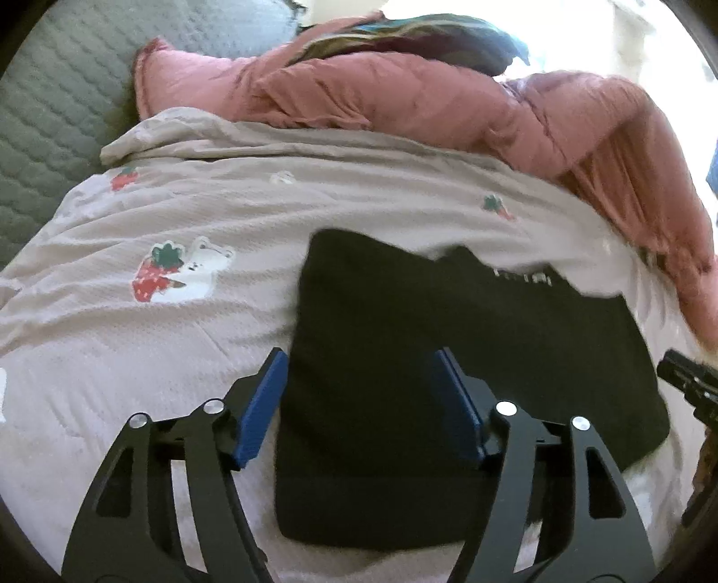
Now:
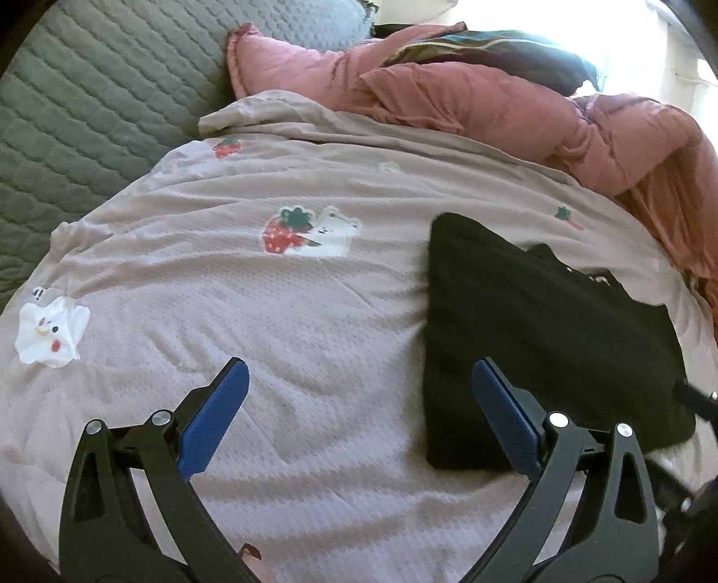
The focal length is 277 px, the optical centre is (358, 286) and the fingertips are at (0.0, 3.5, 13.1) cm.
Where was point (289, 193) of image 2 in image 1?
[170, 225]
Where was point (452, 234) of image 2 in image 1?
[329, 254]
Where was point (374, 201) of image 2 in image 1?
[250, 224]
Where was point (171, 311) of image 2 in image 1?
[60, 372]
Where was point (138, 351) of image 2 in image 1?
[40, 414]
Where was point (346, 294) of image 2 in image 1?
[203, 344]
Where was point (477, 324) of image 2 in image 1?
[350, 370]
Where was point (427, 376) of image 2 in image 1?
[280, 445]
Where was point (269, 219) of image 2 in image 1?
[142, 261]
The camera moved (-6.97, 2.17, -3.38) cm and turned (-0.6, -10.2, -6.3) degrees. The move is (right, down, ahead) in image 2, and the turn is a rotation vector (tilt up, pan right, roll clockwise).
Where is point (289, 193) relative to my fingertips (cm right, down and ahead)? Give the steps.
Same point in image 1: (170, 225)
Lens distortion: too large to triangulate
Depth by eye ~ 30.1 cm
Right of the camera ~ -8.0 cm
Down from the camera ~ -10.8 cm
Offset = (right, down, depth) - fingertips = (-8.0, -10.8, 30.1) - (0.0, 3.5, 13.1) = (-8.0, -14.3, 17.0) cm
Between the fingers? no
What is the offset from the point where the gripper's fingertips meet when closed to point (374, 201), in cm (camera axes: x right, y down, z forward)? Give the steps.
Same point in image 1: (250, 224)
Lens distortion: too large to triangulate
Depth by eye ~ 29.9 cm
Right of the camera ~ 1.8 cm
Down from the camera ~ -9.5 cm
Offset = (right, down, depth) - fingertips = (1.8, -9.5, 29.9) - (0.0, 3.5, 13.1) = (1.8, -13.0, 16.8) cm
Between the fingers? no
